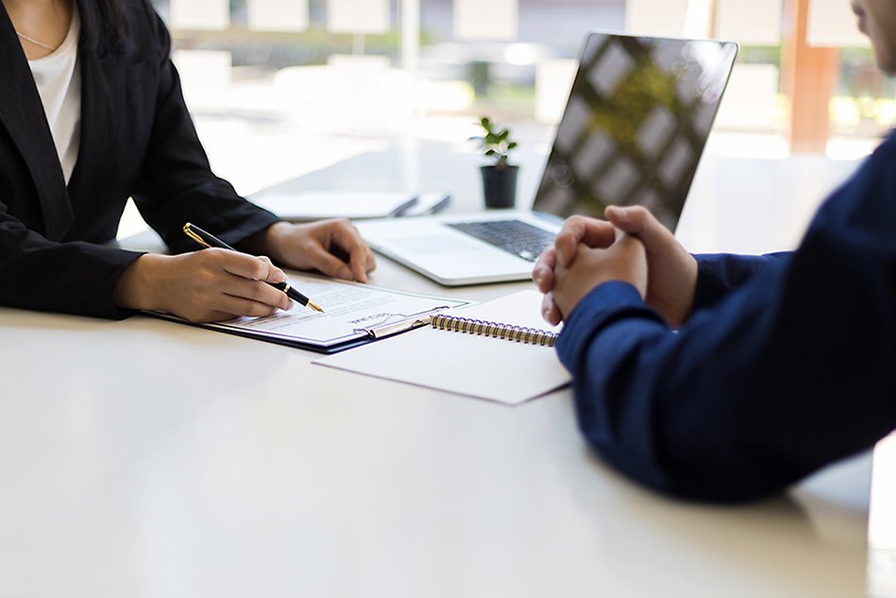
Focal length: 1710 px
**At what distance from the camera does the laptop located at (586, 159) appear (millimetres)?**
1960 mm

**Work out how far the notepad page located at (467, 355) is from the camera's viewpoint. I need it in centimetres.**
142.2 cm

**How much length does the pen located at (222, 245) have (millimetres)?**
155 mm

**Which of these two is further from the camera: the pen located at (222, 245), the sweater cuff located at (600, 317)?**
the pen

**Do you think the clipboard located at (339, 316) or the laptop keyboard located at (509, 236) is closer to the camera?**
the clipboard

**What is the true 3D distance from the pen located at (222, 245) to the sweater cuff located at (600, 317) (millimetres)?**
497 mm

